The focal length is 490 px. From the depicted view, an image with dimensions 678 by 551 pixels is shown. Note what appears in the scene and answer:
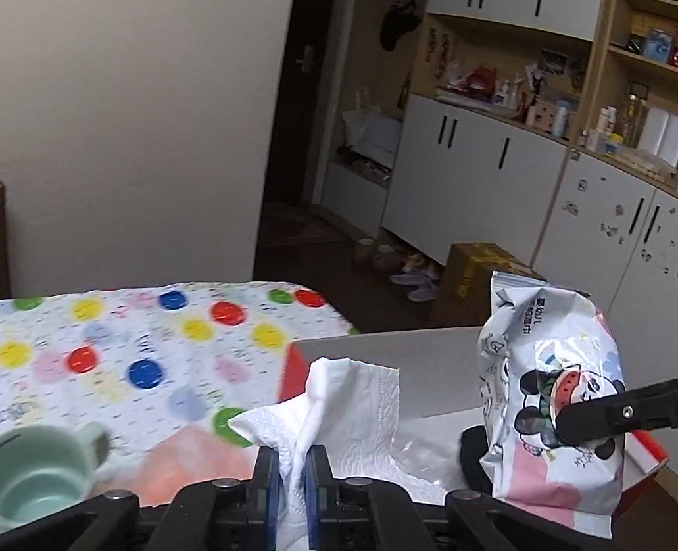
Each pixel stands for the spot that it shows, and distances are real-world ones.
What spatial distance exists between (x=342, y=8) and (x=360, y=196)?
1.184 m

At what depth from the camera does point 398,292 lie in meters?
2.426

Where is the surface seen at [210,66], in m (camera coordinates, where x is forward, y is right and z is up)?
(1.132, -0.306, 0.532)

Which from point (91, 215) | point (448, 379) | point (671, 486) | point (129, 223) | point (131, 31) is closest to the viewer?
point (448, 379)

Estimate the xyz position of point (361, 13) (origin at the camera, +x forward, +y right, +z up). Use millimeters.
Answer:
(2716, 169, 1610)

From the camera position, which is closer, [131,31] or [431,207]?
[131,31]

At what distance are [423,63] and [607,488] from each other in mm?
2541

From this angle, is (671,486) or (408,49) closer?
(671,486)

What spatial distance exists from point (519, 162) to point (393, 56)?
1318 mm

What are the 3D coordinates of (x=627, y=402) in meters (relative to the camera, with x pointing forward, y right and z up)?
(0.169, 0.117, -0.046)

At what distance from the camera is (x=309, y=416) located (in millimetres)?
144

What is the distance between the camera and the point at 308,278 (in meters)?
2.360

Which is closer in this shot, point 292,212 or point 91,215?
point 91,215

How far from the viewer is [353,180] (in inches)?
114.41

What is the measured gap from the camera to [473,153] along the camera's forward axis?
2.153m

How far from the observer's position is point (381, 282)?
8.178 feet

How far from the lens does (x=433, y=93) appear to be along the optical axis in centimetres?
244.1

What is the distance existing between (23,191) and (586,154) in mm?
1857

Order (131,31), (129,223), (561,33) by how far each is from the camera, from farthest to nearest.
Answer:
1. (561,33)
2. (129,223)
3. (131,31)

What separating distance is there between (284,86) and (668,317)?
7.843 ft

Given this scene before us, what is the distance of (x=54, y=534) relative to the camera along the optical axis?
0.218ft

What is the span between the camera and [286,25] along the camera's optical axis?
1186 millimetres

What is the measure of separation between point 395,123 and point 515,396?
267.7 cm
